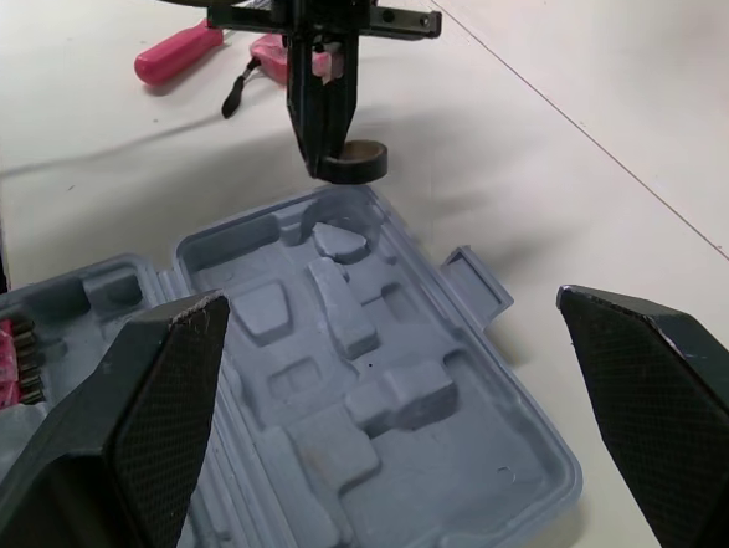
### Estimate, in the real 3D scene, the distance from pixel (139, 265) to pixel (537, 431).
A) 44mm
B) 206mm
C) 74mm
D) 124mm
B

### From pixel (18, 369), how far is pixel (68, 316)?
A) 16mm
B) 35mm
B

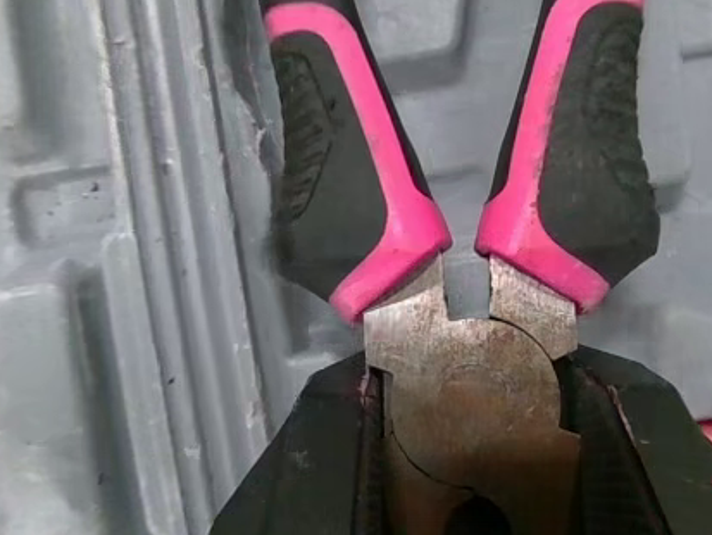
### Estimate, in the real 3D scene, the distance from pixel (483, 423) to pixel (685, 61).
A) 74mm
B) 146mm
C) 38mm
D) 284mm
A

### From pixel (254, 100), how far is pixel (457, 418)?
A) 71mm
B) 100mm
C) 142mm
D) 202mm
A

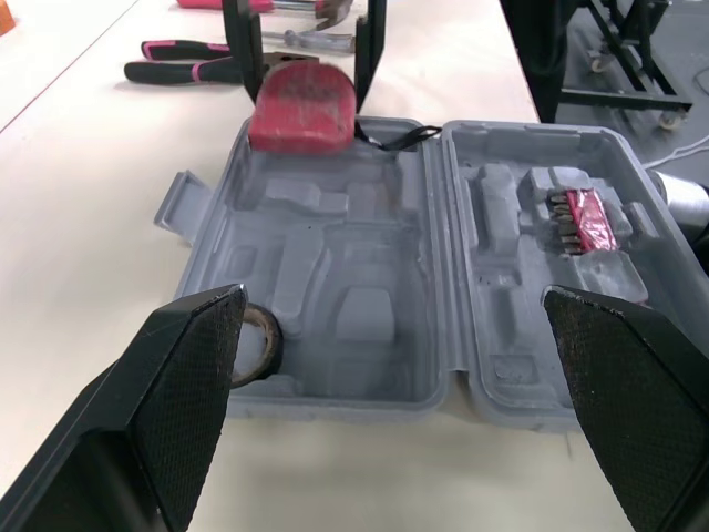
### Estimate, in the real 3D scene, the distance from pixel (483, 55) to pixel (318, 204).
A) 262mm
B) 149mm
A

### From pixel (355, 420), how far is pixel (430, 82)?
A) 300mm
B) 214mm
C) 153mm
A

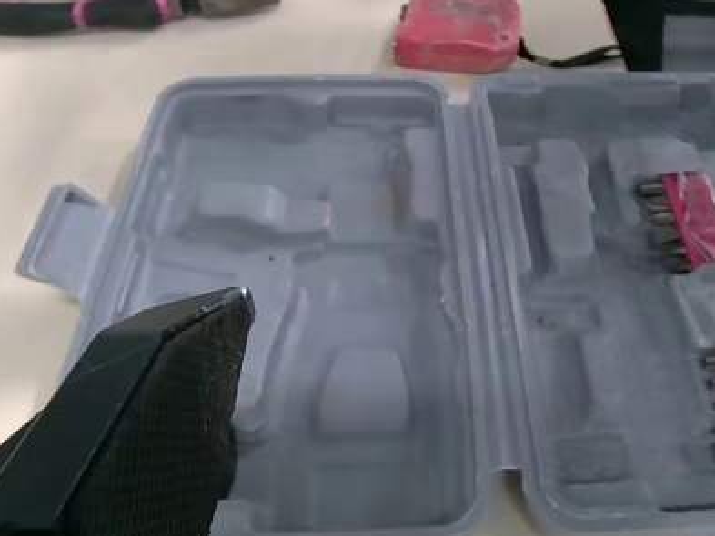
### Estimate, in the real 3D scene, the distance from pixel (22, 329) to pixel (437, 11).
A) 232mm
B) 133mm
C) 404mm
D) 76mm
A

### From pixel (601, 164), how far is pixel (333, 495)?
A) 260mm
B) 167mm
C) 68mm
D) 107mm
B

